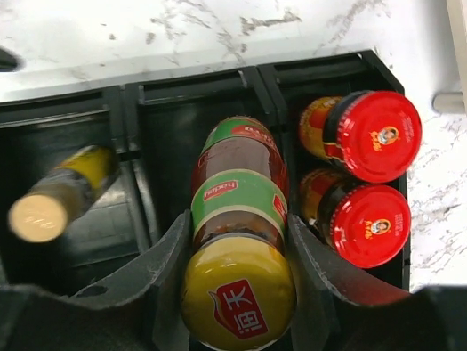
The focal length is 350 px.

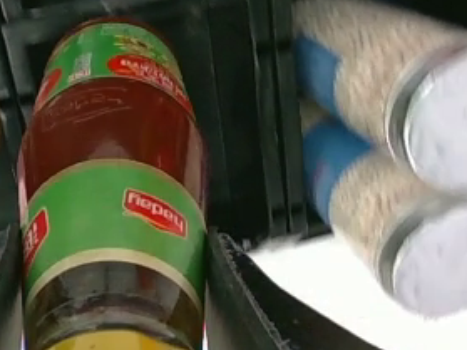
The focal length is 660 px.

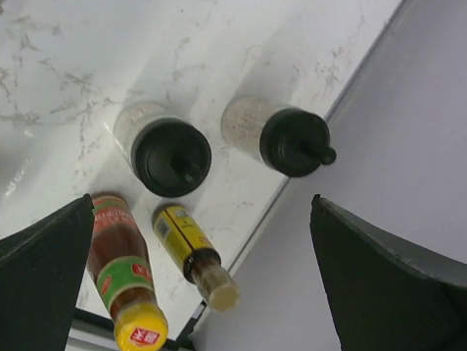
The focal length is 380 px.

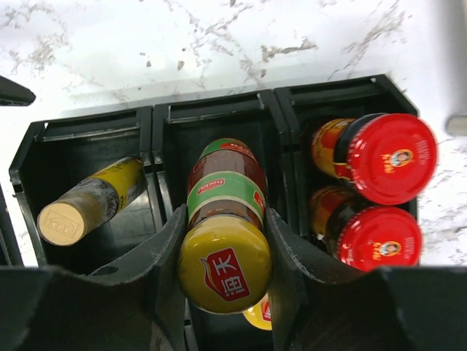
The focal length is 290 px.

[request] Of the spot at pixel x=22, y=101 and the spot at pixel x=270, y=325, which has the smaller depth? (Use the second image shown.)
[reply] spot at pixel x=270, y=325
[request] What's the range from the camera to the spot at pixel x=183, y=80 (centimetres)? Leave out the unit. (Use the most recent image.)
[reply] 30.9
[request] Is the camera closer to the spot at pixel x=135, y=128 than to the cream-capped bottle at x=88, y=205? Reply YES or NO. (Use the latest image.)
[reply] NO
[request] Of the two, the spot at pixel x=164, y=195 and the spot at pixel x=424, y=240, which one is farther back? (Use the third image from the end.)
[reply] spot at pixel x=424, y=240
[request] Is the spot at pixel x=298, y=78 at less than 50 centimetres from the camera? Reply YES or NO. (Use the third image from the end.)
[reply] YES
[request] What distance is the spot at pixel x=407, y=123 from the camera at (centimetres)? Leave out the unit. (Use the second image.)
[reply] 25.8
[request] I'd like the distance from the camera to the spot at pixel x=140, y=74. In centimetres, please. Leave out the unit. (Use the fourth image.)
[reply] 30.4
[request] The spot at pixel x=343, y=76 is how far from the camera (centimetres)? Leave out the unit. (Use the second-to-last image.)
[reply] 48.0
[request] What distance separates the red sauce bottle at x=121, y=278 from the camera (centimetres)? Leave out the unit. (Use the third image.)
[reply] 26.6
